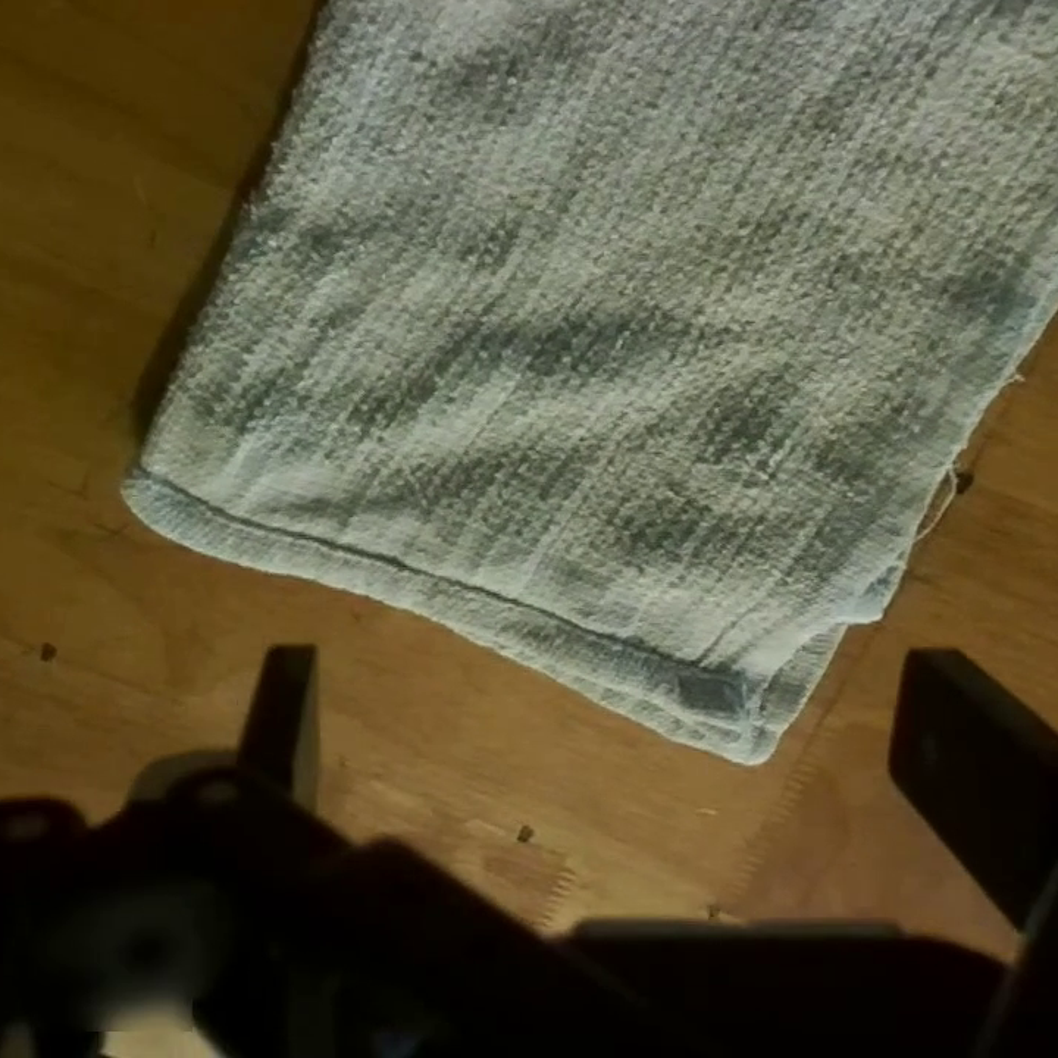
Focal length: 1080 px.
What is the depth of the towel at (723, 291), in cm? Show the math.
Real span ≈ 18.9 cm
Opposite edges: (290, 110), (988, 402)
Span in pixels = sqrt((988 - 290)^2 + (402 - 110)^2) = 757 px
Distance = focal length * real span / span in pixels = 1080 * 18.9 / 757 = 27.0 cm
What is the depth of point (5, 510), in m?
0.324
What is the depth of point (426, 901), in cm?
9.0
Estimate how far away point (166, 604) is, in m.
0.330
